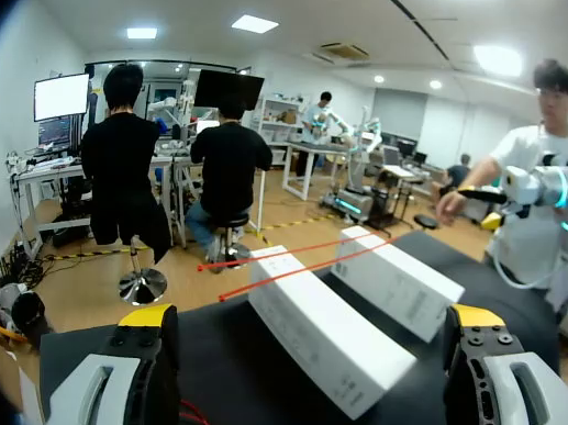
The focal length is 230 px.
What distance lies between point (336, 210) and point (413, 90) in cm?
384.6

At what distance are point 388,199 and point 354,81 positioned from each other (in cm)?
409.0

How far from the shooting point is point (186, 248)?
1826mm

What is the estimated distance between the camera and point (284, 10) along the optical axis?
86.13 inches

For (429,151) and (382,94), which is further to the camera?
(382,94)

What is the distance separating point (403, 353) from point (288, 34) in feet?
13.800

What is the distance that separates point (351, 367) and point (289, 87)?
206.89 inches

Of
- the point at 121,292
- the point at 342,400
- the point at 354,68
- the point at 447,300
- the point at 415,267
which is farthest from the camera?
the point at 354,68

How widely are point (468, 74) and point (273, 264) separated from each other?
413.3 centimetres

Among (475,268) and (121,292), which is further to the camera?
(121,292)

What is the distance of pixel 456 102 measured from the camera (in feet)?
11.868

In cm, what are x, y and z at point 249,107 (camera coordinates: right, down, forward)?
(-35.0, -100.6, 206.6)

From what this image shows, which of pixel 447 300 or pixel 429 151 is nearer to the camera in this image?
pixel 447 300

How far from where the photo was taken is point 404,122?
487.2 centimetres

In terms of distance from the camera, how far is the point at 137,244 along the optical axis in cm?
173.6

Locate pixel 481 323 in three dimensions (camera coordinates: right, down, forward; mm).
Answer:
(80, 48, 62)

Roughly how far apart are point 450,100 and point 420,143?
1.336 metres

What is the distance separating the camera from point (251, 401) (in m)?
0.229

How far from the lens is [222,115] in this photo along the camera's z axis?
1.481 m

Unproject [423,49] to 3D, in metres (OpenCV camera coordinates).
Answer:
(1.947, -2.412, 2.323)

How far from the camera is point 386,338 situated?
22.4cm

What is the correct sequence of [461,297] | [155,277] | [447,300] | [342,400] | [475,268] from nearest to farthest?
1. [342,400]
2. [447,300]
3. [461,297]
4. [475,268]
5. [155,277]

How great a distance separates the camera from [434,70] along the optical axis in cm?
277.0
